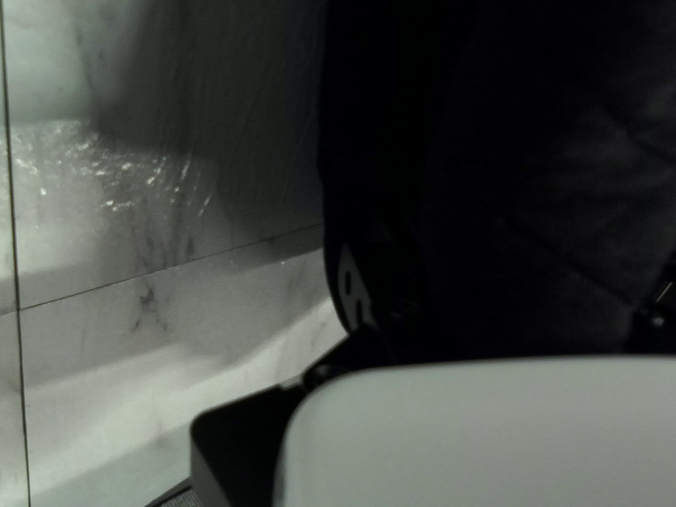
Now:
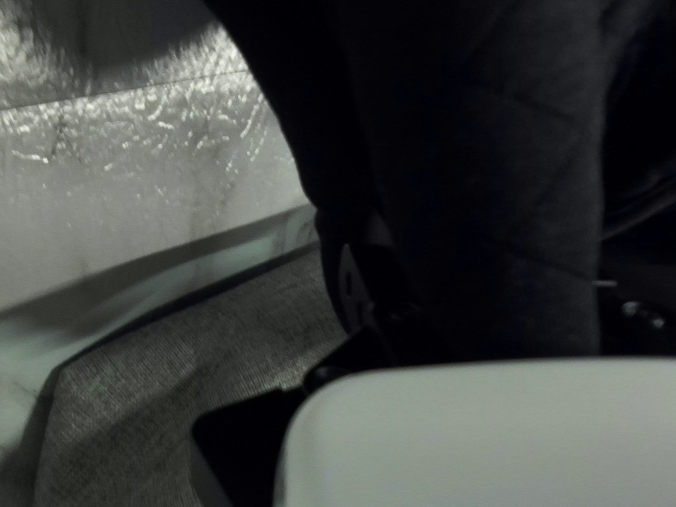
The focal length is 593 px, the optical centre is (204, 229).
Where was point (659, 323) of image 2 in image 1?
on the gripper
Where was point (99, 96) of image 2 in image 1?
[191, 263]
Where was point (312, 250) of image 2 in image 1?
hidden
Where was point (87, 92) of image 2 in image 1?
[180, 260]
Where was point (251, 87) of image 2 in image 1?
hidden
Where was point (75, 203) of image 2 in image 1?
[156, 368]
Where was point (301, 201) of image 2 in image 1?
hidden
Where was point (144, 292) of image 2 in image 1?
hidden
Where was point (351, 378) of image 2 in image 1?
on the gripper
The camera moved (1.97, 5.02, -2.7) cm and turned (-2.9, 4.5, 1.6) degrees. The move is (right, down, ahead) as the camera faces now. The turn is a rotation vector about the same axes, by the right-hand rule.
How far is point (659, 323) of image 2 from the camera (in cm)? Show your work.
Match in image 1: it moves with the camera, so can't triangulate
Depth ≈ 10.9 cm
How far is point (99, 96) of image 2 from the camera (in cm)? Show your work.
Match in image 1: (191, 263)
Lens distortion: small
Corrected for the turn = (191, 263) rotated by (2.9, -4.5, -1.6) degrees = (145, 234)
Parallax in y = 234 − 96 = 138 px
Pixels from centre = 234 − 229 = 5 px
Depth = (focal length × move down − pixels from centre × move ahead) ÷ parallax = (593 × 5.02 − 5 × (-2.7)) ÷ 138 = (2976.86 − (-13.5)) ÷ 138 = 2990.36 ÷ 138 = 21.7 cm
